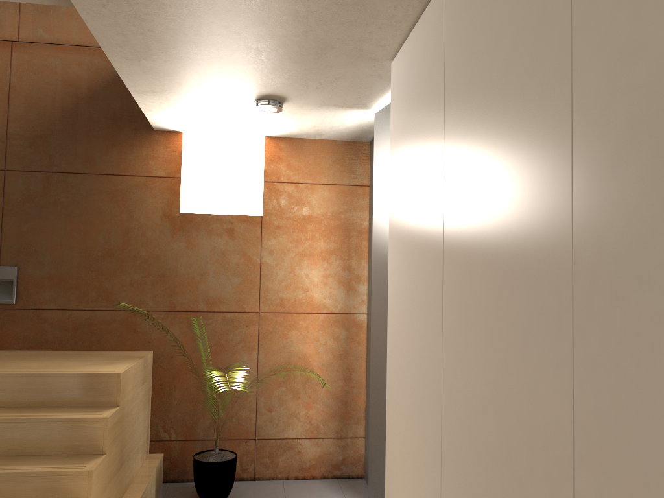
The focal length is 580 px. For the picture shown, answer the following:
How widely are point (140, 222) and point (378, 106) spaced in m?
1.90

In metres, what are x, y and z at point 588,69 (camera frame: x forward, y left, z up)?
(1.12, -0.50, 0.35)

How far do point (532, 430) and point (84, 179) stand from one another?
370 cm

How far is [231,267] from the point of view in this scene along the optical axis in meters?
4.22

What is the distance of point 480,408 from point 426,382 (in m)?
0.50

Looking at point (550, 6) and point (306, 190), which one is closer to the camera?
point (550, 6)

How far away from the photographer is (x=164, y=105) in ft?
11.8

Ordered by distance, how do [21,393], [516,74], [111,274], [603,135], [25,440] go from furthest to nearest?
[111,274] → [21,393] → [25,440] → [516,74] → [603,135]

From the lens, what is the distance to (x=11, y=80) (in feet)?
13.4

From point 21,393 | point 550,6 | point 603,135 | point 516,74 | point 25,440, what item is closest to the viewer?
point 603,135

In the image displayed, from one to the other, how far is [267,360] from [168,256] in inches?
41.1

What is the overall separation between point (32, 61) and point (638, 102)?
4.26m

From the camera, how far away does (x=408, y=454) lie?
231cm

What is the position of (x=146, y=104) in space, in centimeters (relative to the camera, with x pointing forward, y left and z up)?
(358, 116, 90)

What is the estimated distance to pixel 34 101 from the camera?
4.10 metres

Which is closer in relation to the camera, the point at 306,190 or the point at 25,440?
the point at 25,440

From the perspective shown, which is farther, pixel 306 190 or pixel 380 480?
pixel 306 190

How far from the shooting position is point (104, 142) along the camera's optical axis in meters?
4.15

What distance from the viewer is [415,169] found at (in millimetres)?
2325

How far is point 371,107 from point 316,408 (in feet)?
7.20

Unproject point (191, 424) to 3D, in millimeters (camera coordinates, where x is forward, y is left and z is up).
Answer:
(4119, 1006, -1256)

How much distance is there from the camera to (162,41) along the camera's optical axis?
104 inches

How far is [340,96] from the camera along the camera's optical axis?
336 cm
